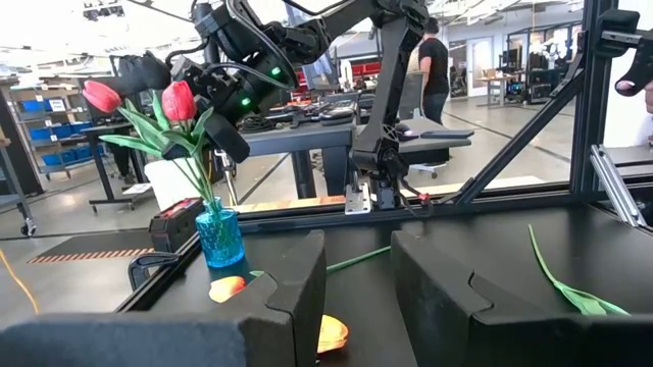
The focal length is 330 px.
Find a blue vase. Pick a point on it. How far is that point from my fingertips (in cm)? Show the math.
Where the fingertips would meet: pixel (360, 244), depth ~ 11.0 cm
Blue vase: pixel (220, 240), depth ~ 51.8 cm
Forward = object depth - fingertip depth = 51.8 - 11.0 = 40.8 cm
Right of the fingertips ~ -18.1 cm
Down from the fingertips ~ 6.5 cm
Straight-line distance = sqrt(forward**2 + right**2 + down**2) = sqrt(40.8**2 + (-18.1)**2 + 6.5**2) = 45.1 cm
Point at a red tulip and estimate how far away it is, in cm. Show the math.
Pixel: (178, 101)
Edge pixels: (179, 82), (179, 119)
Span in pixels = 119 - 82 = 37 px
Real span ~ 4.0 cm
Depth = focal length * real span / span in pixels = 330 * 4.0 / 37 = 35.7 cm
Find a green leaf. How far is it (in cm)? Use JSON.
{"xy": [135, 143], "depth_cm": 44.2}
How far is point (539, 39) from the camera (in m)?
4.304
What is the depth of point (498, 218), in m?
0.571
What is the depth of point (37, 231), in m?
3.343
